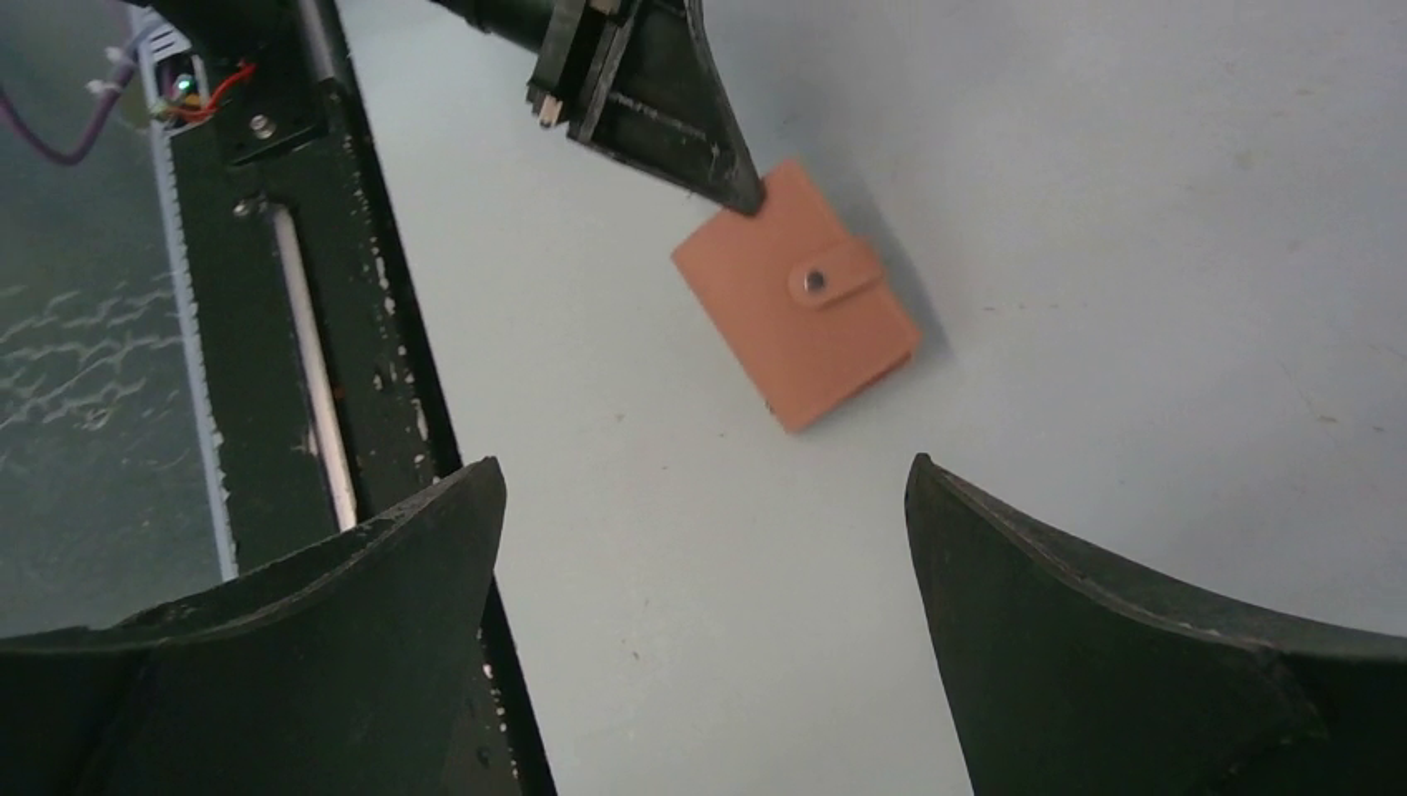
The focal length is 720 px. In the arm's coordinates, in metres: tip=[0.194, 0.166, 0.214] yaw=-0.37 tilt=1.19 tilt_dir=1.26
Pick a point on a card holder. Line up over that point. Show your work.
Card holder: at (783, 274)
Spot straight below the gripper: (763, 557)
Gap right in the image ≈ 0.015 m
Gap up in the image ≈ 0.122 m
Image right, in the arm's axes = (cos(yaw), sin(yaw)) = (cos(-0.37), sin(-0.37)) = (0.932, -0.362)
Image up, in the arm's axes = (-sin(yaw), cos(yaw)) = (0.362, 0.932)
Move = gap right × image right + gap up × image up = 0.015 × (0.932, -0.362) + 0.122 × (0.362, 0.932) = (0.058, 0.108) m
New position = tip + move = (0.194, 0.166) + (0.058, 0.108) = (0.252, 0.274) m
Distance to move = √(0.058² + 0.108²) = 0.123 m
Lined up to begin with (within 0.02 m)? 0.123 ≥ 0.02, so no
